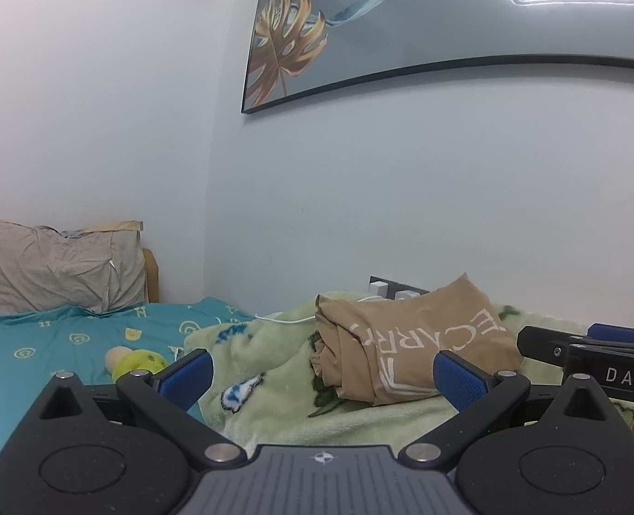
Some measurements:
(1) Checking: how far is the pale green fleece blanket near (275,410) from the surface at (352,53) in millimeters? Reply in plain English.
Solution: The distance of the pale green fleece blanket near (275,410) from the surface at (352,53) is about 877 millimetres.
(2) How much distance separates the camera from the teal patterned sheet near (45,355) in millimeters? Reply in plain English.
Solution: The teal patterned sheet near (45,355) appears at a camera distance of 661 millimetres.
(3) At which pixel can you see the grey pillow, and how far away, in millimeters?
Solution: (59,272), 910 millimetres
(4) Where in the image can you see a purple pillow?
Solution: This image doesn't seem to have a purple pillow in it.
